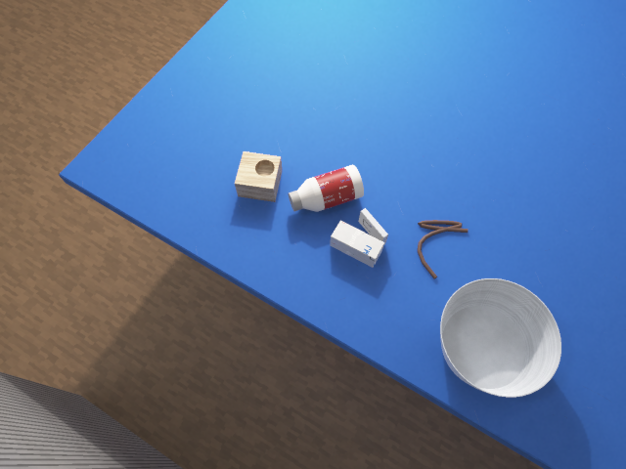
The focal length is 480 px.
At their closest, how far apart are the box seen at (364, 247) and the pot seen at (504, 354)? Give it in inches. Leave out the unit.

5

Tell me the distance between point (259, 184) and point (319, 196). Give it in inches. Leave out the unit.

4

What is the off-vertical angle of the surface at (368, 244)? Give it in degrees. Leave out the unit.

90

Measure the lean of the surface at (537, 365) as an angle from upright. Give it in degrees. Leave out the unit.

15

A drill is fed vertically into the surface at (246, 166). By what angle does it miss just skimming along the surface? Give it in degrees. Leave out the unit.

90

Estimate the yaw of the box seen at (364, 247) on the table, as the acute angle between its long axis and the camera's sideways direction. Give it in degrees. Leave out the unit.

30

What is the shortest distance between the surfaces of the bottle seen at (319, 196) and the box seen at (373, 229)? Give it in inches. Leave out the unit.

1

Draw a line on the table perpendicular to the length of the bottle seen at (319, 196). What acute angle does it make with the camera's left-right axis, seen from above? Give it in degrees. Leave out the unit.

69

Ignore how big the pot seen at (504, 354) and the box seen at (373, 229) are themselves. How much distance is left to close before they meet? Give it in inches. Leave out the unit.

5

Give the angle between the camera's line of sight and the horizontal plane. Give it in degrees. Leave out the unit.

65

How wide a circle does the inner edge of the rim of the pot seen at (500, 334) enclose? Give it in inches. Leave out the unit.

6

